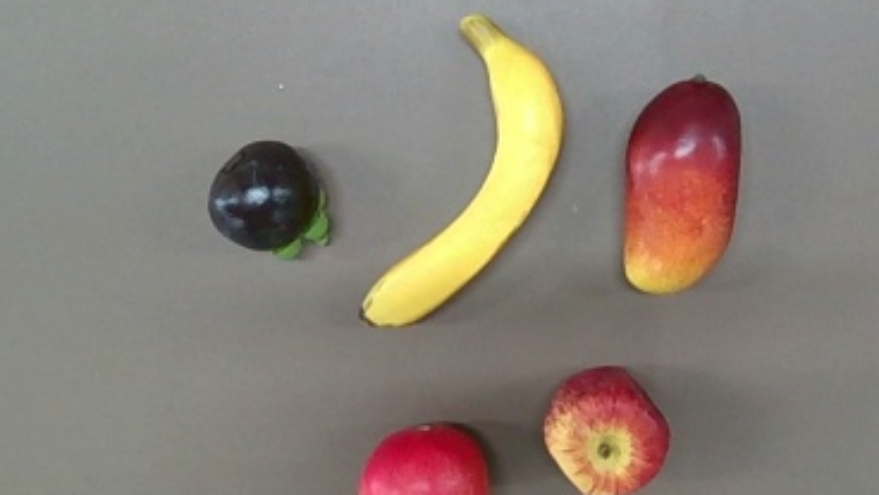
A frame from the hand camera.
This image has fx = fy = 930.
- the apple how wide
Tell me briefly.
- About 6.4 centimeters across.
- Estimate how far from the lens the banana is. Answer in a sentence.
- I'd estimate 52.3 centimeters.
